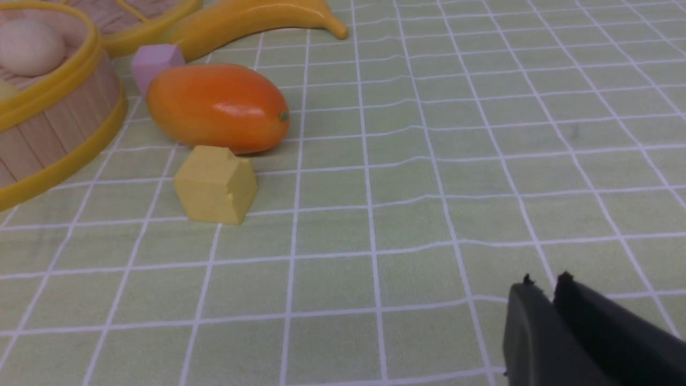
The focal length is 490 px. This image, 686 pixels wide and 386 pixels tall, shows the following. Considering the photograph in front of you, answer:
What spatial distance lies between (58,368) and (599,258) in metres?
0.29

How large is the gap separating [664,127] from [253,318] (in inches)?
12.12

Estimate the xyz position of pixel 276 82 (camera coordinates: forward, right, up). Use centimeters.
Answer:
(43.1, -6.8, 10.6)

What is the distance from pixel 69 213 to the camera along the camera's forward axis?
0.33m

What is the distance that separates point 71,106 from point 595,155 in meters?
0.36

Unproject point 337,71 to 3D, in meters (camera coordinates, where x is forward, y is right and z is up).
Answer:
(0.438, -0.014, 0.117)

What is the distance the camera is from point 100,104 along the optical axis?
0.37 metres

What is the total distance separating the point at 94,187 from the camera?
0.34 meters

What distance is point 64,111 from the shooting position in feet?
1.10

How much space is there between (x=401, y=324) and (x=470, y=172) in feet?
0.41

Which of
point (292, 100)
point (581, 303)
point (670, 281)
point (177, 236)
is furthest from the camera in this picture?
point (292, 100)

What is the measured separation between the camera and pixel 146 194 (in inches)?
13.09

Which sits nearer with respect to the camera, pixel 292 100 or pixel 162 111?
pixel 162 111

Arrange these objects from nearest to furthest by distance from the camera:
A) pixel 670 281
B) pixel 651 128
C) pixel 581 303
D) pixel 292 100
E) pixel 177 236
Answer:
pixel 581 303
pixel 670 281
pixel 177 236
pixel 651 128
pixel 292 100

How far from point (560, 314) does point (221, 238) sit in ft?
0.78

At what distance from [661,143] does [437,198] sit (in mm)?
163

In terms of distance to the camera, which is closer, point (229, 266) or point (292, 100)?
point (229, 266)

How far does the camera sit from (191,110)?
32.8cm

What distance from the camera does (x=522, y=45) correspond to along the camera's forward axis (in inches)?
17.45

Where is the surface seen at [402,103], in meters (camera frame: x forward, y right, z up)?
(0.390, 0.039, 0.079)

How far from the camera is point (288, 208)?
1.028 feet

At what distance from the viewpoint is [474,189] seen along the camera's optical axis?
0.31 meters
